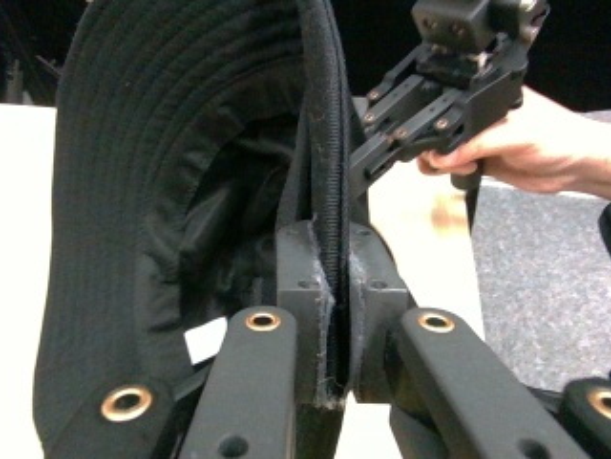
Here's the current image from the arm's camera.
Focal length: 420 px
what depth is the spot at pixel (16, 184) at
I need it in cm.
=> Roughly 39.0 centimeters.
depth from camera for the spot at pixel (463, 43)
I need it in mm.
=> Roughly 239 millimeters.
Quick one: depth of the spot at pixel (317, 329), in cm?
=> Roughly 8.1 centimeters.
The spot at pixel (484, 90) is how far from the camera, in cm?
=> Roughly 24.1 centimeters.
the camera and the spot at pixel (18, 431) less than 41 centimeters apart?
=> Yes.
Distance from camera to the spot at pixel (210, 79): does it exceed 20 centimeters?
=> No.
